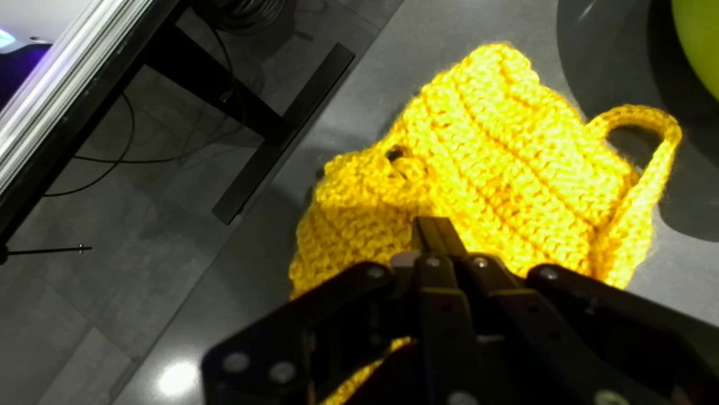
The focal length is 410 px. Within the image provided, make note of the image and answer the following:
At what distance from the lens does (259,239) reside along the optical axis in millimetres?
255

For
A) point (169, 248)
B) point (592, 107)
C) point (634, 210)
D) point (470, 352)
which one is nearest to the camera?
point (470, 352)

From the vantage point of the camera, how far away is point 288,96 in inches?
46.68

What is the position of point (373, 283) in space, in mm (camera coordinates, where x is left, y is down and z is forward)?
(-4, 22, 114)

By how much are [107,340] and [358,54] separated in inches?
42.77

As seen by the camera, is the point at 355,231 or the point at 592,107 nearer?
the point at 355,231

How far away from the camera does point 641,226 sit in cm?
19.4

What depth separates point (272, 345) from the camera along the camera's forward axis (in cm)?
9.1

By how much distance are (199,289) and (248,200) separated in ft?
3.08

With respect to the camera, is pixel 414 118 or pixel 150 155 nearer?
pixel 414 118

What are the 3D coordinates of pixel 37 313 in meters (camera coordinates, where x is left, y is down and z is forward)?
(0.960, 0.331, 1.240)

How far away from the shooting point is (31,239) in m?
1.27

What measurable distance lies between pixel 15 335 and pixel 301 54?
1.19m

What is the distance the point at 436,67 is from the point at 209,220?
106.5cm

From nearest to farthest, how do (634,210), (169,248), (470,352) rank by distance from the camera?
(470,352) → (634,210) → (169,248)

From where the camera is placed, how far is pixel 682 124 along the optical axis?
8.93 inches

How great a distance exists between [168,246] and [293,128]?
0.50 m

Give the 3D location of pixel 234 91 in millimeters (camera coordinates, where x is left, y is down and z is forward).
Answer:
(219, -195, 729)

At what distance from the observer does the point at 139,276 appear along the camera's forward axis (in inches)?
47.46

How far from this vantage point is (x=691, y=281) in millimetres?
221

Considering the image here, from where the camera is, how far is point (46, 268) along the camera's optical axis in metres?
1.25

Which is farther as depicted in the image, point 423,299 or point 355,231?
point 355,231

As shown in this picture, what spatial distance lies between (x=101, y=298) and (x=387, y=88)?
1.28 m
